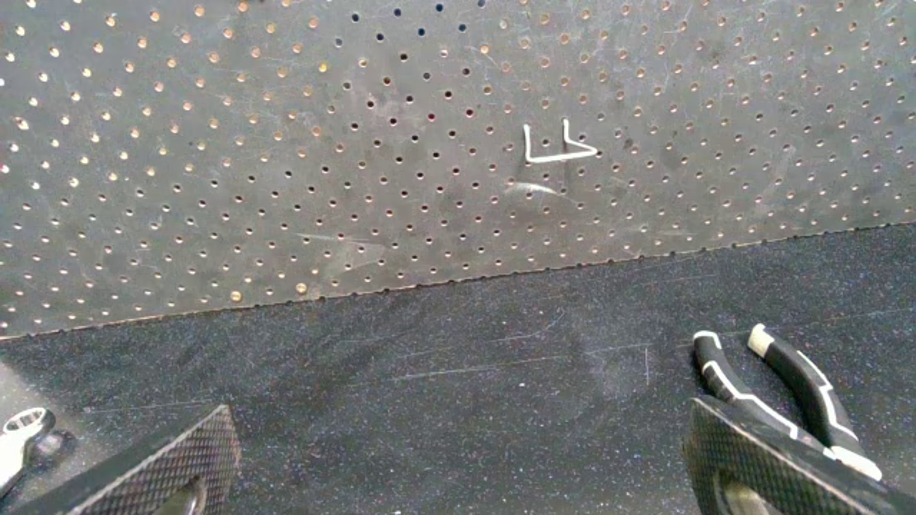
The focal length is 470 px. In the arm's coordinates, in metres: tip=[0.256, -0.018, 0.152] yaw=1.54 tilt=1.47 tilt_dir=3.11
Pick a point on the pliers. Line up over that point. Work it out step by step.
Pliers: at (813, 384)
Going straight down, the gripper lands: below the picture
Offset right in the picture ≈ 0.178 m
Offset up in the picture ≈ 0.120 m
Picture right, in the arm's axes = (cos(yaw), sin(yaw)) = (cos(1.54), sin(1.54)) = (0.031, 1.000)
Picture up, in the arm's axes = (-sin(yaw), cos(yaw)) = (-1.000, 0.031)
Move = offset right × picture right + offset up × picture up = 0.178 × (0.031, 1.000) + 0.120 × (-1.000, 0.031) = (-0.114, 0.182) m
New position = tip + move = (0.256, -0.018) + (-0.114, 0.182) = (0.142, 0.164) m
Length of the move = √((-0.114)² + 0.182²) = 0.215 m
Lined up before moving (within 0.02 m)? 0.215 ≥ 0.02, so no
